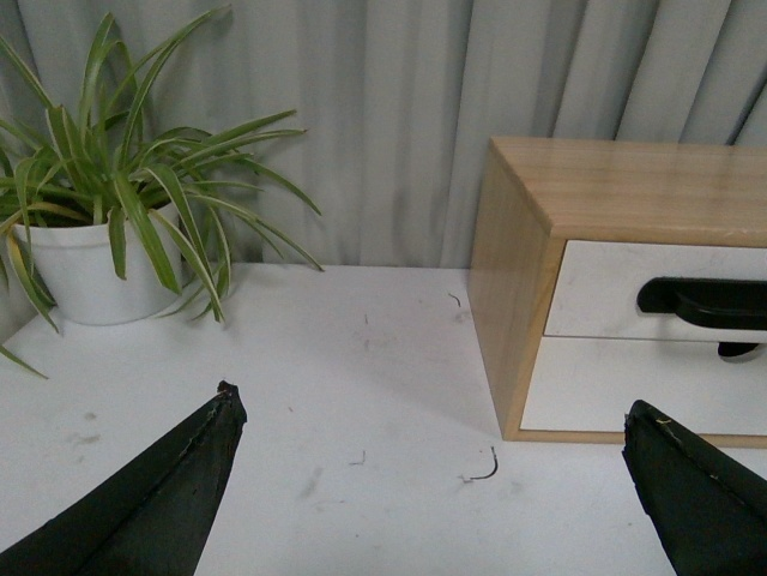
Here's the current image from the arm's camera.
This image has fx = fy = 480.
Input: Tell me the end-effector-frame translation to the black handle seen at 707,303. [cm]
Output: Go 21.8cm right, 10.1cm down and 20.7cm forward.
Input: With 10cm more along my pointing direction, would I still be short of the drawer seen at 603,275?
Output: yes
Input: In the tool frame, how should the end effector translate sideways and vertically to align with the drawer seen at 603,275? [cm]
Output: The gripper should go 14.7cm right and 8.7cm down.
